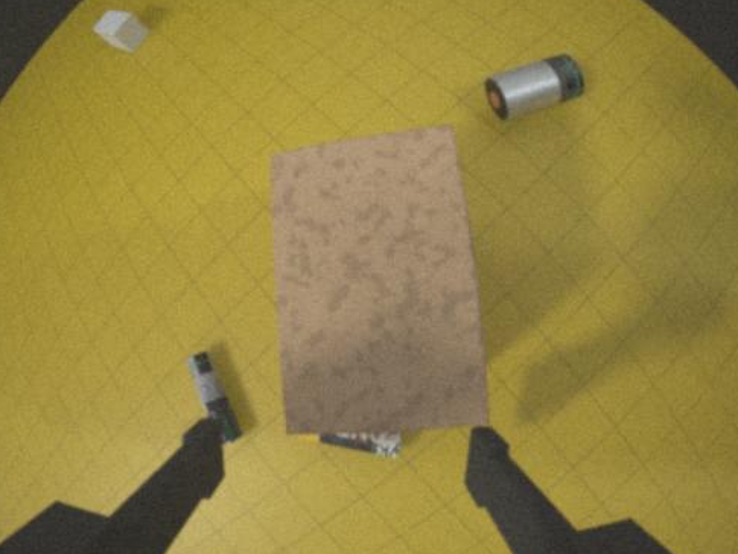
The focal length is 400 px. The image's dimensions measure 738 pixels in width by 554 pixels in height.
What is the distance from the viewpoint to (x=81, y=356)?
0.222 m

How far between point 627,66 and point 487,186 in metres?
0.137

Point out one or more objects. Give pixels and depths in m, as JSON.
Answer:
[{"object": "battery", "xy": [361, 442], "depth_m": 0.172}, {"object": "box", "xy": [376, 286], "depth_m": 0.102}, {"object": "block", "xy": [122, 29], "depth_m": 0.235}]

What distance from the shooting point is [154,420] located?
0.675 feet

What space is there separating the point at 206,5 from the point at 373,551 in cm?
40.1

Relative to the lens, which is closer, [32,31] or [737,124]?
[737,124]

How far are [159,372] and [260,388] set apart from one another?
0.070 metres

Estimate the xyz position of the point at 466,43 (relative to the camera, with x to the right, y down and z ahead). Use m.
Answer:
(0.061, -0.143, 0.209)

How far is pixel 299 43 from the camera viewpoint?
0.228 metres

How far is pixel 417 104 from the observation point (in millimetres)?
207

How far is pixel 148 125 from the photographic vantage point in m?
0.240

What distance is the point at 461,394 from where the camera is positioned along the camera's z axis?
0.094 m

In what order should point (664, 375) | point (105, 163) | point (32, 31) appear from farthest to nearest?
point (32, 31), point (105, 163), point (664, 375)

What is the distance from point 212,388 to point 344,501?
91 millimetres

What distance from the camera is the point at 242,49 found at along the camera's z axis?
0.773ft

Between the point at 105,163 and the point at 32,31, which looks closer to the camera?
the point at 105,163

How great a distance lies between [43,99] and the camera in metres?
0.281

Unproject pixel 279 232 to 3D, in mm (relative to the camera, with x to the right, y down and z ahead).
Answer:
(-25, -13, 109)
